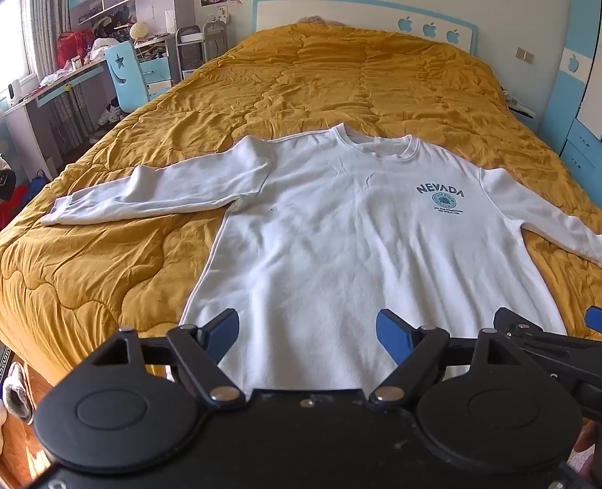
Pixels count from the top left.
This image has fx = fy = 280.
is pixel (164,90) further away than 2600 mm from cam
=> No
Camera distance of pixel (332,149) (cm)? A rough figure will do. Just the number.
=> 57
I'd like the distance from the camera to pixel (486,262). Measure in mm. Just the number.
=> 353
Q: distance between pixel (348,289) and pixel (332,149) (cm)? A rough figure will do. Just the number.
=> 35
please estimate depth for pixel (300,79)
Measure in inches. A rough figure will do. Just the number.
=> 40
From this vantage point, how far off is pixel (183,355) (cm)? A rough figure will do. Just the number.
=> 7
